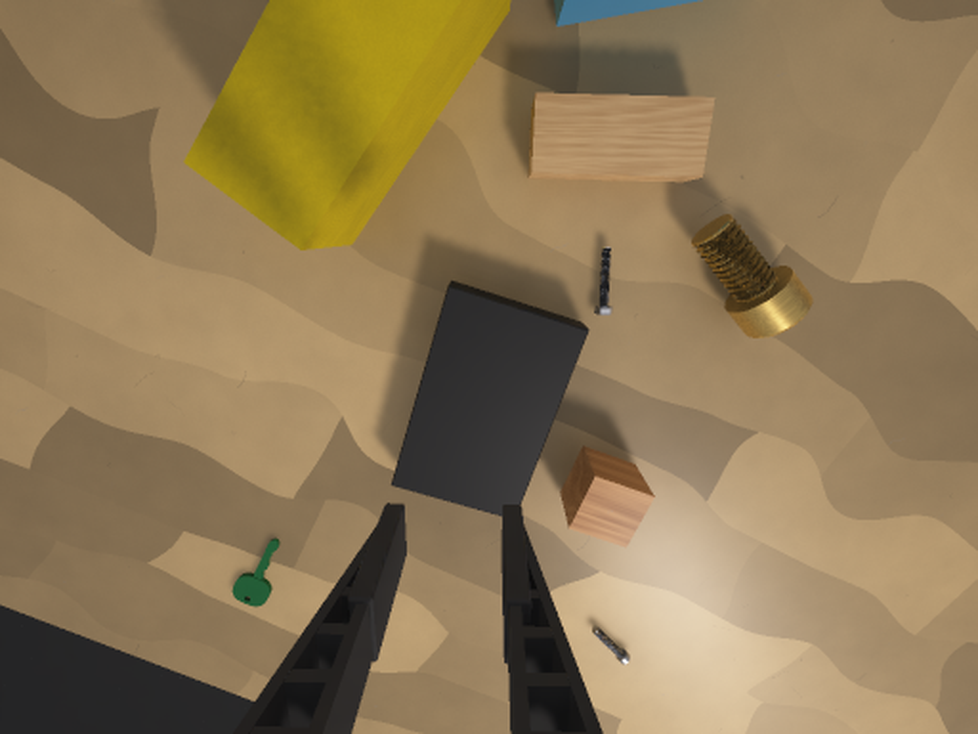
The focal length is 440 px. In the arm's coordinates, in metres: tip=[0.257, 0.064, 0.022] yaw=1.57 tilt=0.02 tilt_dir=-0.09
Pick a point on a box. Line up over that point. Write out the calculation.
Box: at (486, 398)
Spot straight below the gripper: (472, 393)
Error right in the image ≈ 0.007 m
Error up in the image ≈ -0.003 m
Image right, in the arm's axes = (cos(yaw), sin(yaw)) = (cos(1.57), sin(1.57)) = (0.001, 1.000)
Image up, in the arm's axes = (-sin(yaw), cos(yaw)) = (-1.000, 0.001)
Move = error right × image right + error up × image up = 0.007 × (0.001, 1.000) + (-0.003) × (-1.000, 0.001) = (0.003, 0.007) m
Goal = tip + move = (0.257, 0.064) + (0.003, 0.007) = (0.260, 0.071) m
Distance to move = √(0.003² + 0.007²) = 0.008 m
Lined up before the move (within 0.02 m)? 0.008 < 0.02, so yes
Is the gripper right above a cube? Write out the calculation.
Cube: at (606, 497)
Spot straight below the gripper: (472, 393)
Error right in the image ≈ 0.067 m
Error up in the image ≈ -0.051 m
Image right, in the arm's axes = (cos(yaw), sin(yaw)) = (cos(1.57), sin(1.57)) = (0.001, 1.000)
Image up, in the arm's axes = (-sin(yaw), cos(yaw)) = (-1.000, 0.001)
Move = error right × image right + error up × image up = 0.067 × (0.001, 1.000) + (-0.051) × (-1.000, 0.001) = (0.051, 0.067) m
Goal = tip + move = (0.257, 0.064) + (0.051, 0.067) = (0.308, 0.131) m
Distance to move = √(0.051² + 0.067²) = 0.084 m
Lined up (within 0.02 m)? 0.084 ≥ 0.02, so no
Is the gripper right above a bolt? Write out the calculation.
Bolt: at (604, 285)
Spot straight below the gripper: (472, 393)
Error right in the image ≈ 0.064 m
Error up in the image ≈ 0.050 m
Image right, in the arm's axes = (cos(yaw), sin(yaw)) = (cos(1.57), sin(1.57)) = (0.001, 1.000)
Image up, in the arm's axes = (-sin(yaw), cos(yaw)) = (-1.000, 0.001)
Move = error right × image right + error up × image up = 0.064 × (0.001, 1.000) + 0.050 × (-1.000, 0.001) = (-0.050, 0.064) m
Goal = tip + move = (0.257, 0.064) + (-0.050, 0.064) = (0.207, 0.128) m
Distance to move = √((-0.050)² + 0.064²) = 0.081 m
Lined up (within 0.02 m)? 0.081 ≥ 0.02, so no
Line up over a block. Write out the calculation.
Block: at (335, 107)
Spot straight below the gripper: (472, 393)
Error right in the image ≈ -0.042 m
Error up in the image ≈ 0.114 m
Image right, in the arm's axes = (cos(yaw), sin(yaw)) = (cos(1.57), sin(1.57)) = (0.001, 1.000)
Image up, in the arm's axes = (-sin(yaw), cos(yaw)) = (-1.000, 0.001)
Move = error right × image right + error up × image up = -0.042 × (0.001, 1.000) + 0.114 × (-1.000, 0.001) = (-0.114, -0.042) m
Goal = tip + move = (0.257, 0.064) + (-0.114, -0.042) = (0.143, 0.022) m
Distance to move = √((-0.114)² + (-0.042)²) = 0.121 m
Lined up before the move (within 0.02 m)? 0.121 ≥ 0.02, so no
